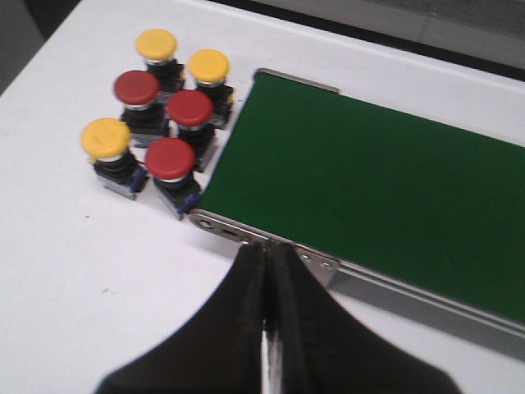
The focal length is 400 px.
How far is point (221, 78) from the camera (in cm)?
36.2
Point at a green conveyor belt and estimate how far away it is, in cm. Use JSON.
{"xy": [411, 197], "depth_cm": 31.9}
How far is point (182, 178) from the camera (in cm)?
31.7
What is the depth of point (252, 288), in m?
0.093
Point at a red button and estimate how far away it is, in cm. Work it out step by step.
Pixel: (135, 88)
Edges: (114, 88), (159, 88)
Size in the image = 159 - 114 = 45 px
True size ≈ 3.7 cm
Depth = focal length · true size / size in the image = 400 · 3.7 / 45 = 32.9 cm
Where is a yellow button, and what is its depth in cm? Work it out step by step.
Pixel: (156, 44)
Edges: (135, 44), (176, 44)
Size in the image = 176 - 135 = 41 px
True size ≈ 3.6 cm
Depth = focal length · true size / size in the image = 400 · 3.6 / 41 = 35.1 cm
